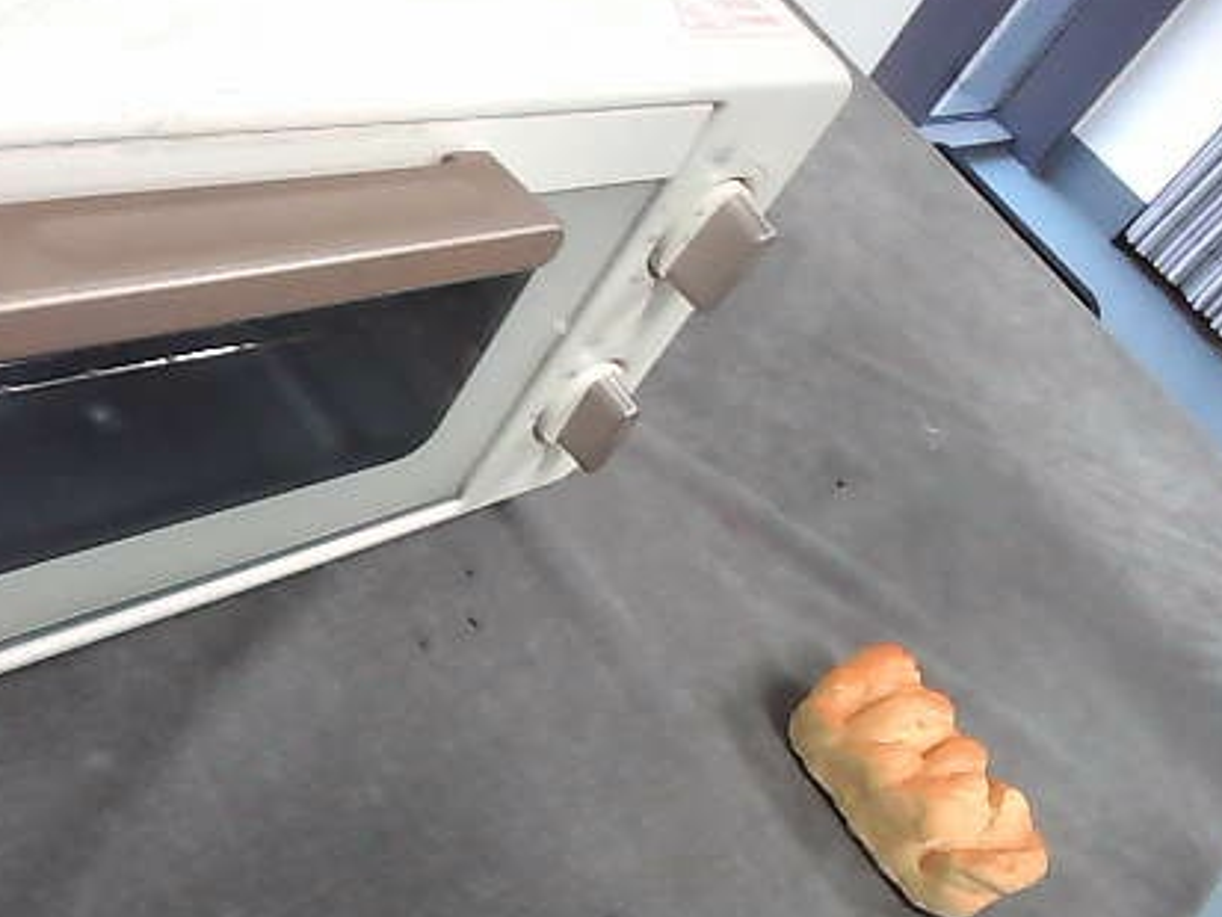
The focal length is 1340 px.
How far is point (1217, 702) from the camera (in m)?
0.705
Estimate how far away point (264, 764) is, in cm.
40.4
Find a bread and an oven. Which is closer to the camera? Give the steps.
Bread: pixel (924, 779), depth ~ 48.3 cm
Oven: pixel (137, 261), depth ~ 21.5 cm
Comparison: 21.5 < 48.3
Answer: oven
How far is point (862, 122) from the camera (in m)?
0.925
